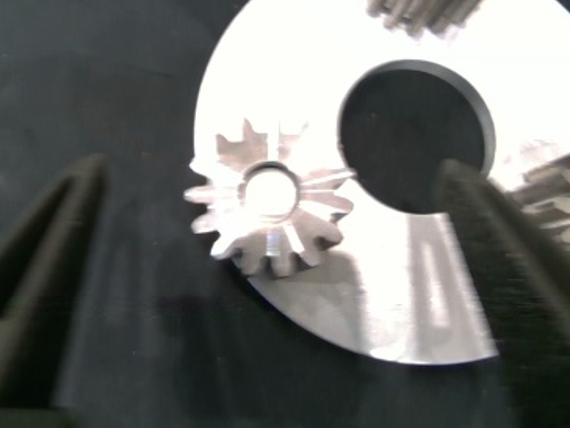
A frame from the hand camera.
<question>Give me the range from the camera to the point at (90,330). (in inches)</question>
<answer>Approximately 5.9 in</answer>
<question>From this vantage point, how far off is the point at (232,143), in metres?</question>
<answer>Approximately 0.116 m</answer>
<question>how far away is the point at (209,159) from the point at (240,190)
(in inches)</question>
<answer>Approximately 0.4 in</answer>
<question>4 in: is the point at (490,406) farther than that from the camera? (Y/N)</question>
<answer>Y</answer>
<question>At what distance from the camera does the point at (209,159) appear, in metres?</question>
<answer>Approximately 0.116 m</answer>
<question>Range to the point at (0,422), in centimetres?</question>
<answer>Approximately 6.1 cm</answer>
